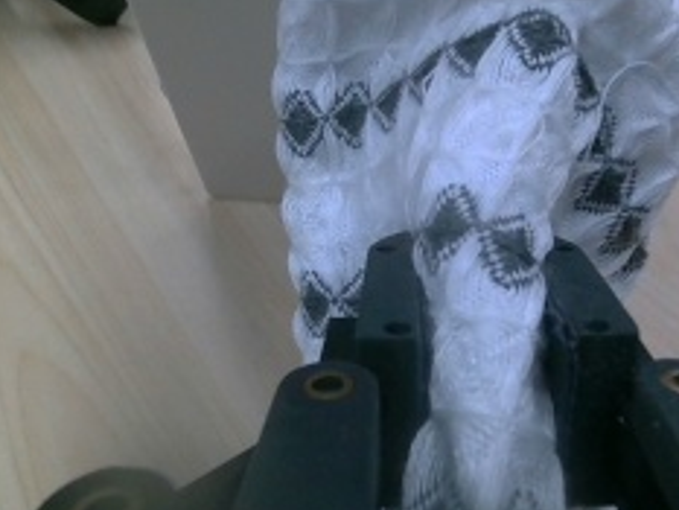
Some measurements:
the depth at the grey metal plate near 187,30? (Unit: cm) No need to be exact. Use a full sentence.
The distance between the lens and the grey metal plate near 187,30 is 16 centimetres.
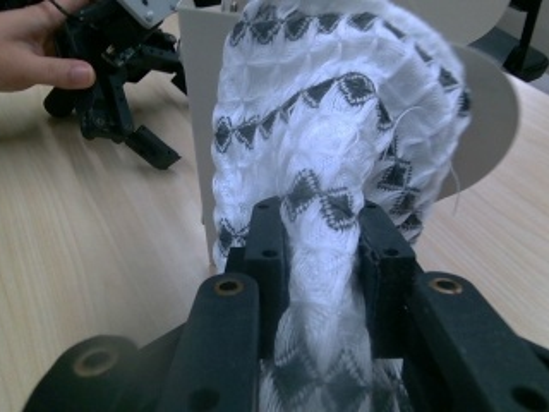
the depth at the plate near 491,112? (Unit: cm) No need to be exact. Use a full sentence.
The distance between the lens and the plate near 491,112 is 15 centimetres.
